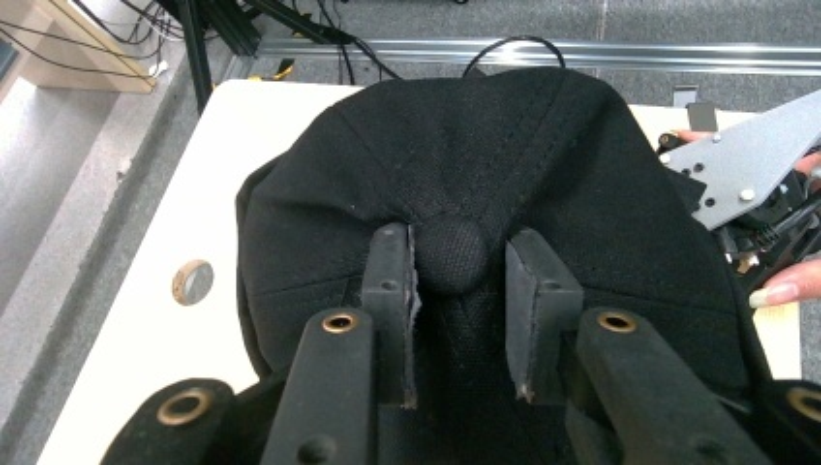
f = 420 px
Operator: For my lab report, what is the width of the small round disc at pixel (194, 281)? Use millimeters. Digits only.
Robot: 50
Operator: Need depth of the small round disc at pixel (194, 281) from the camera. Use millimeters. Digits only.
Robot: 434
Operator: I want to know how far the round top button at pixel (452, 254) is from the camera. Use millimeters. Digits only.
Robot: 92
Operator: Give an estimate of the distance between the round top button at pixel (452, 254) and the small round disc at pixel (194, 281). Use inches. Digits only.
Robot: 16.4
